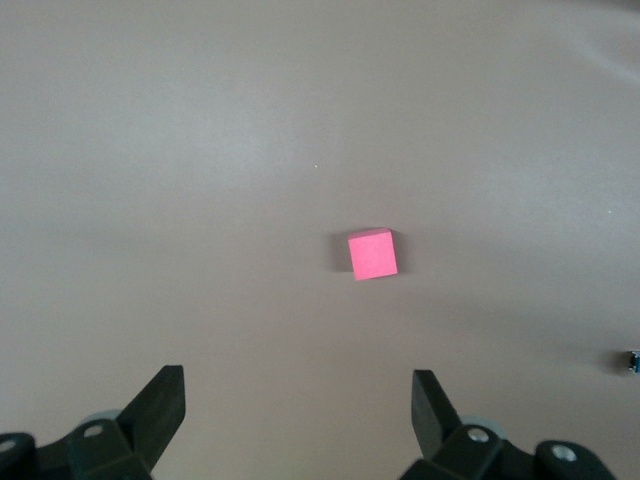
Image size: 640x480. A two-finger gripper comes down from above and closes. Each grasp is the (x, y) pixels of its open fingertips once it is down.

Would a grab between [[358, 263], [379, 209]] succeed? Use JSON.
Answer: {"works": false, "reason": "finger_hits_object"}

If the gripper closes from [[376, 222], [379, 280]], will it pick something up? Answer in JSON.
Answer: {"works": true}

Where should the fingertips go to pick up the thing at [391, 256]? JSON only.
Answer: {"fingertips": [[345, 257], [399, 248]]}

